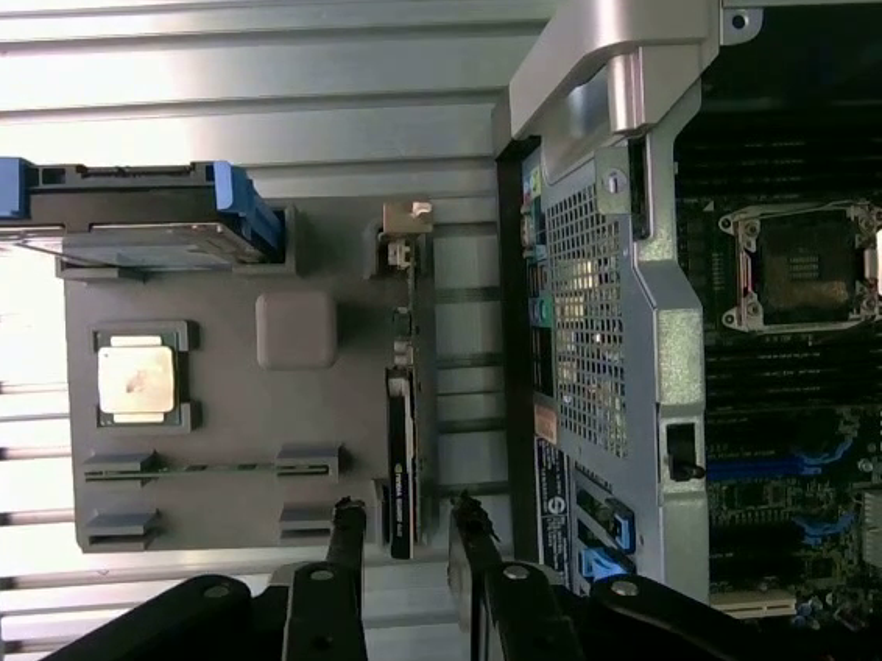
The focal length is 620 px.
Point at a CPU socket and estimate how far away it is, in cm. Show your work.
Position in the image: (807, 256)
Edges: (799, 204), (803, 330)
Apparent size = sqrt((803 - 799)**2 + (330 - 204)**2) = 126 px
True size ~ 7.4 cm
Distance = focal length * true size / apparent size = 620 * 7.4 / 126 = 36.4 cm
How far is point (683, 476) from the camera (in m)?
0.208
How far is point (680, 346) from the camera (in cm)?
20.5
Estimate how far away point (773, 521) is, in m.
0.364
